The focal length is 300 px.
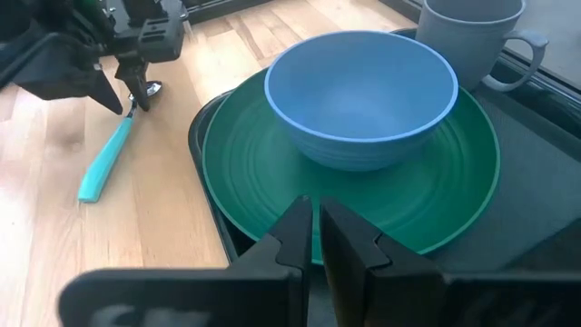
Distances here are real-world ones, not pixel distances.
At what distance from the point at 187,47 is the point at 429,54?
35.9cm

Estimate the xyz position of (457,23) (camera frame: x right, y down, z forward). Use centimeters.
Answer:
(14.7, -12.3, 25.7)

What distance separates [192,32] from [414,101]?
0.39 meters

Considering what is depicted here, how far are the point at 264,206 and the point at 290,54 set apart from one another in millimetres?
140

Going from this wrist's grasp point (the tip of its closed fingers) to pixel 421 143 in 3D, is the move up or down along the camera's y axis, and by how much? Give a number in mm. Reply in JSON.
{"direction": "up", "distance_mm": 33}

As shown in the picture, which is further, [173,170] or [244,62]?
[244,62]

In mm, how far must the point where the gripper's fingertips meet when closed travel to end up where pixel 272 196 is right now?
155

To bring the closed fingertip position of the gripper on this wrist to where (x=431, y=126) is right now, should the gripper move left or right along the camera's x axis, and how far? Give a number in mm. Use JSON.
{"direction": "right", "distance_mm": 82}

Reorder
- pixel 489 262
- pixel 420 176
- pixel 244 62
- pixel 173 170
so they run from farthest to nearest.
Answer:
pixel 244 62 → pixel 173 170 → pixel 420 176 → pixel 489 262

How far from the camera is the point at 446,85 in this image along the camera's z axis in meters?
0.23

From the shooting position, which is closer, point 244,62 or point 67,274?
point 67,274

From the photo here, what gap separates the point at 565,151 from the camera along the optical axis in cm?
26.6

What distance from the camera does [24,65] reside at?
226 mm

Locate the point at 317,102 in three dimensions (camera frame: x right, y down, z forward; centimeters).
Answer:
(2.6, -6.1, 29.5)

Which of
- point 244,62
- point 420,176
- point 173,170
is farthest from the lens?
point 244,62

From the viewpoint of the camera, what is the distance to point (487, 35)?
0.26 meters

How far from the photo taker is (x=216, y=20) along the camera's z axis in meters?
0.51

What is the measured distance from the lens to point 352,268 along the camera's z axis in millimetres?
72

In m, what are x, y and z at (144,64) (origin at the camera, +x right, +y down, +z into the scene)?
(-0.155, -0.105, 0.312)

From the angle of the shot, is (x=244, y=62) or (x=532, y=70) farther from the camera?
(x=244, y=62)

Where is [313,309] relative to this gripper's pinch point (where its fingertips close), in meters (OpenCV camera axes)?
(0.005, 0.081, 0.092)

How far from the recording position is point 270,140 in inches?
11.85

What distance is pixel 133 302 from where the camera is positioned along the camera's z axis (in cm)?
3.5

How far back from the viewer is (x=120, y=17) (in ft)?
0.96

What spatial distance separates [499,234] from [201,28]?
0.49 metres

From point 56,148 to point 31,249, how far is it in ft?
0.43

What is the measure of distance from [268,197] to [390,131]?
0.13 m
